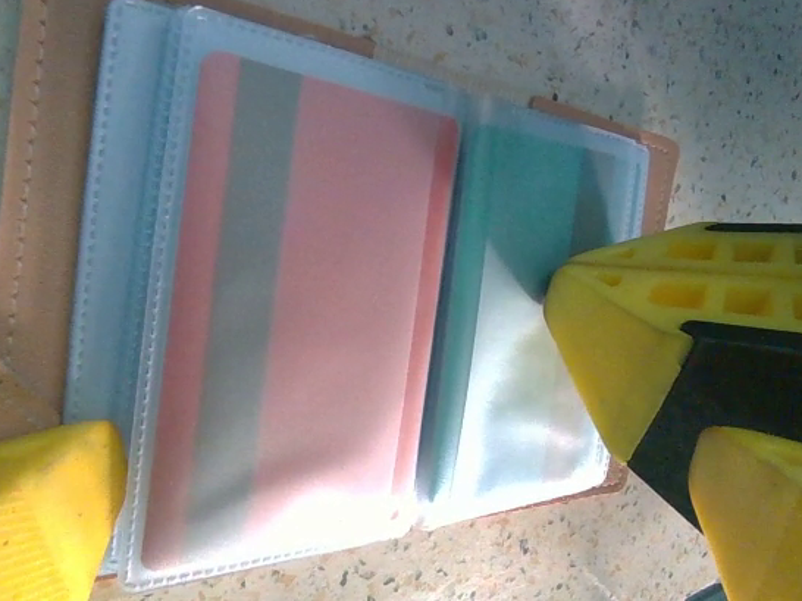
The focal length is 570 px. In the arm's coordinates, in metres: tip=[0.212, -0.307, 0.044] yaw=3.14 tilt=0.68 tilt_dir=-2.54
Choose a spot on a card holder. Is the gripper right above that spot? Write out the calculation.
Card holder: pixel (46, 188)
Spot straight below the gripper: (346, 415)
Gap right in the picture ≈ -0.047 m
Gap up in the picture ≈ 0.044 m
Picture right, in the arm's axes = (cos(yaw), sin(yaw)) = (cos(3.14), sin(3.14)) = (-1.000, 0.002)
Picture up, in the arm's axes = (-sin(yaw), cos(yaw)) = (-0.002, -1.000)
Move = gap right · picture right + gap up · picture up = -0.047 · (-1.000, 0.002) + 0.044 · (-0.002, -1.000) = (0.047, -0.044) m
Target = tip + move = (0.212, -0.307) + (0.047, -0.044) = (0.259, -0.351) m
Length of the move = √(0.047² + (-0.044)²) = 0.064 m
Lined up (within 0.02 m)? 0.064 ≥ 0.02, so no
